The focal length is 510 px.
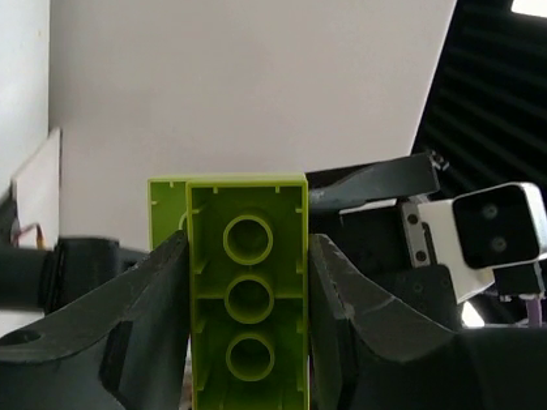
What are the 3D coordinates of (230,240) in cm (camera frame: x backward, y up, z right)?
(-13.8, -1.0, -1.2)

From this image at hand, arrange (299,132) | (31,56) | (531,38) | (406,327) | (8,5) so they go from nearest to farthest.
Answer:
(406,327) < (8,5) < (31,56) < (299,132) < (531,38)

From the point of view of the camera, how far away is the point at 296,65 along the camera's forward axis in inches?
28.64

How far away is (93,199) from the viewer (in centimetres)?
77.5

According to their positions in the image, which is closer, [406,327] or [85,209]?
[406,327]

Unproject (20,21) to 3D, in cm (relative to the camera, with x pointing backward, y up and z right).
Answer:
(-50.6, 18.5, -25.5)

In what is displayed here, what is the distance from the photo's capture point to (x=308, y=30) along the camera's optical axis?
27.81 inches

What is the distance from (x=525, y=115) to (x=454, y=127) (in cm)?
65.3

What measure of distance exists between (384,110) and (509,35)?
9.665 feet

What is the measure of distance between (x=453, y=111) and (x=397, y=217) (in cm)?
375.4

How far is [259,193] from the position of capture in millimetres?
141

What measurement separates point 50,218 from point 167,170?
0.589ft

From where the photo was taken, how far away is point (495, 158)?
335.9cm

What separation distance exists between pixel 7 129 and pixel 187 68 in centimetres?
26.9

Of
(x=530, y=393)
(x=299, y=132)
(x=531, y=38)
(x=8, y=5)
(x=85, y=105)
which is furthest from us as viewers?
(x=531, y=38)

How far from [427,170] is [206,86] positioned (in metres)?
0.512

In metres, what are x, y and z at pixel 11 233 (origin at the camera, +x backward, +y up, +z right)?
(-0.545, -0.030, -0.280)

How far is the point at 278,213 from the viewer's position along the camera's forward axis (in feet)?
0.459

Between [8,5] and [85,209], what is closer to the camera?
[8,5]

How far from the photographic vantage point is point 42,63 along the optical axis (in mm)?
604

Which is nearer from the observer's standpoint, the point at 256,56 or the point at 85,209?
the point at 256,56

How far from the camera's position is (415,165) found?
260mm

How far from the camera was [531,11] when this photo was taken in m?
2.915
